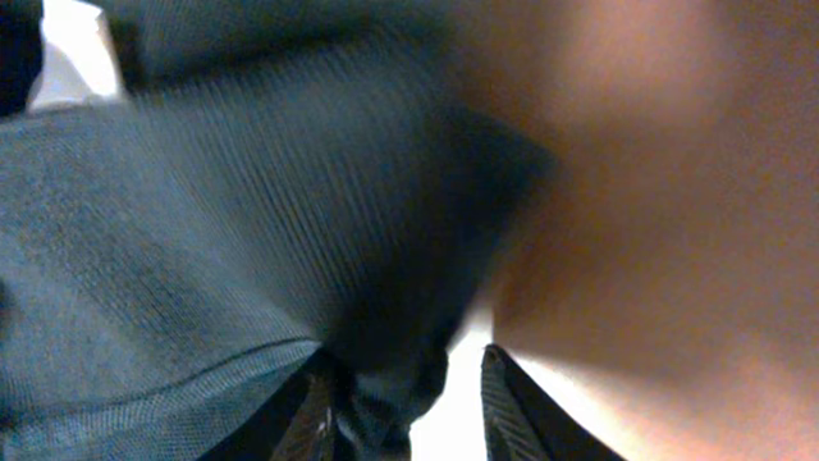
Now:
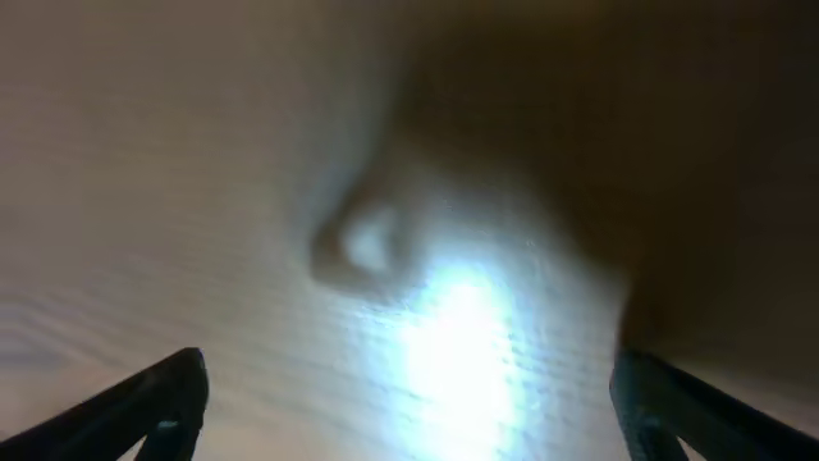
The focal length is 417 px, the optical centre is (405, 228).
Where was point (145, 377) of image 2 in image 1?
on the gripper
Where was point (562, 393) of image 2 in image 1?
out of view
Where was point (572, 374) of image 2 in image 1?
out of view
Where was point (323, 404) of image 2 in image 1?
out of view
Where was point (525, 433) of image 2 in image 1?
out of view
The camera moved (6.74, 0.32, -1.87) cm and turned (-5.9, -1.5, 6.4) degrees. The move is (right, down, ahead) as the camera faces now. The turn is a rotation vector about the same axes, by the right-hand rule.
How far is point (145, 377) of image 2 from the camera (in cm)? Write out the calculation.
Same point in image 1: it moves with the camera, so can't triangulate
Depth ≈ 7.7 cm
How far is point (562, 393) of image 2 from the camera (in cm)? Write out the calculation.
Same point in image 1: out of view, so can't triangulate
Depth ≈ 10.8 cm
